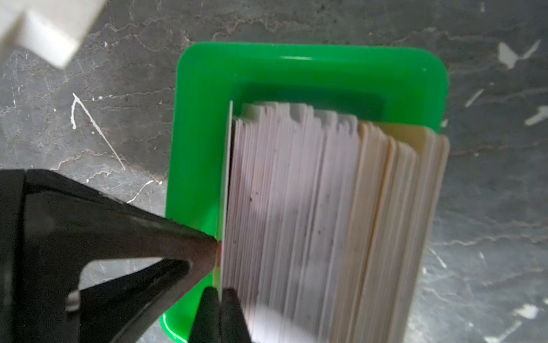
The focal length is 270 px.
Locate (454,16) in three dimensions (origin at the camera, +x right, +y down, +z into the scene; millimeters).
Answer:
(71, -60, 123)

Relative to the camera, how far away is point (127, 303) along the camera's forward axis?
0.337 feet

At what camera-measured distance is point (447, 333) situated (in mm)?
145

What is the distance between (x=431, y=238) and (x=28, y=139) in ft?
0.937

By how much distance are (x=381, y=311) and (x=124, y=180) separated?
16.1cm

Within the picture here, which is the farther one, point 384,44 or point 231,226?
point 384,44

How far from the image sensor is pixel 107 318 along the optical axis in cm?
9.7

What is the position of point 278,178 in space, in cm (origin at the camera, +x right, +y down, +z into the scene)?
(0.0, 0.2, 9.8)

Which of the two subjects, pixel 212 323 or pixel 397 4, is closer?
pixel 212 323

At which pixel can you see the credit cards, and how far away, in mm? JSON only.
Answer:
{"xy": [310, 216], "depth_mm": 97}

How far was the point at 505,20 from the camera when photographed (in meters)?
0.120

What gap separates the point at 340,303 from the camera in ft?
0.323

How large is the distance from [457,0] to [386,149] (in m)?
0.077

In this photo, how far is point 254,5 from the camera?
0.452 feet

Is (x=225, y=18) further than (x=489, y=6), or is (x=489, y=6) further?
(x=225, y=18)

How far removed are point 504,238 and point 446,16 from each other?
87 millimetres

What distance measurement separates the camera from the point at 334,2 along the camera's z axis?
0.130 m

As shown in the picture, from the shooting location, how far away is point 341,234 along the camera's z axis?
0.095 meters
